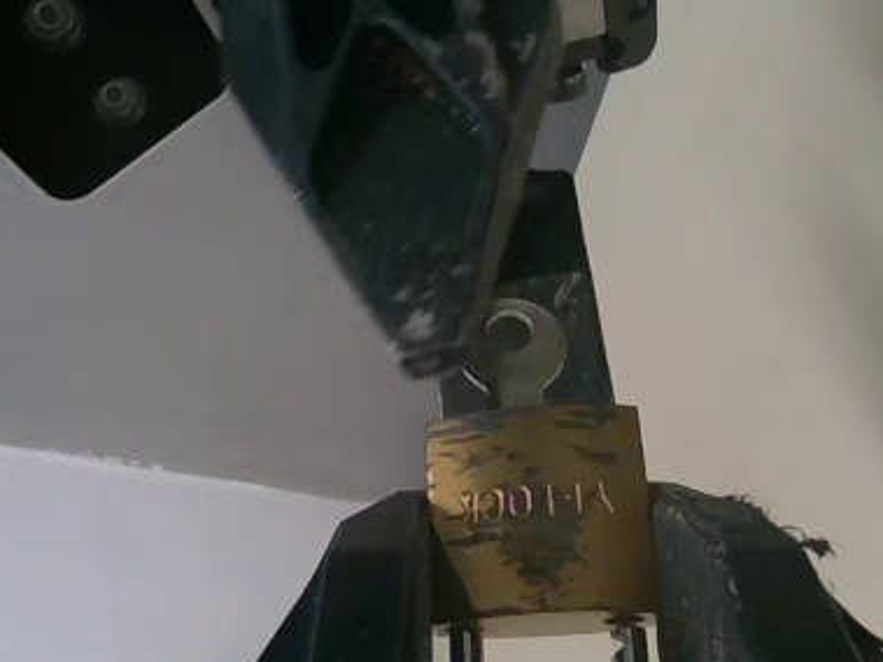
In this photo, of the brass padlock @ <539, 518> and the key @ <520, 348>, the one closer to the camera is the brass padlock.
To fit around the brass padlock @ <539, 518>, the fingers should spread 22 mm.
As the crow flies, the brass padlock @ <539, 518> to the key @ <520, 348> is 30 mm.
